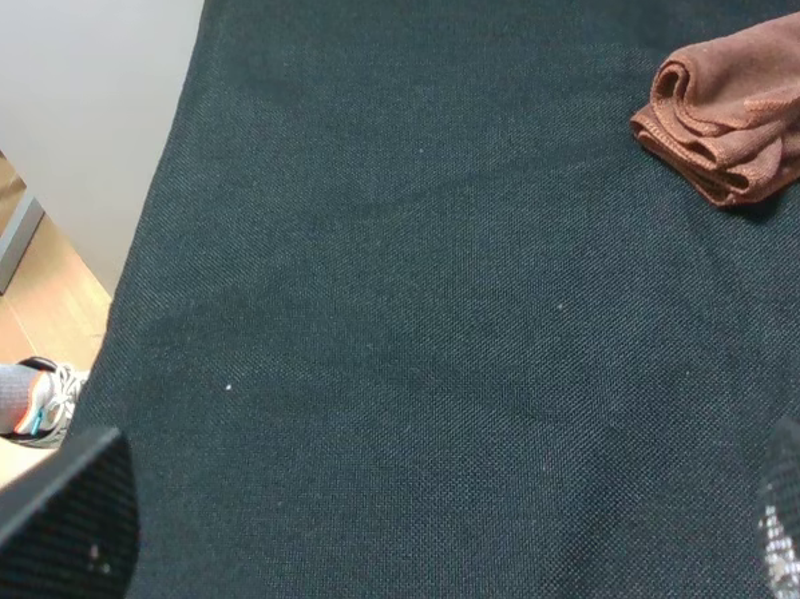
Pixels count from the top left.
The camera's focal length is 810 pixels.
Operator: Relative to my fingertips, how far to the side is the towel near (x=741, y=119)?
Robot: That's 161 mm right.
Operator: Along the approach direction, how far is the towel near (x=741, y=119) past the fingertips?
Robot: 308 mm or so.
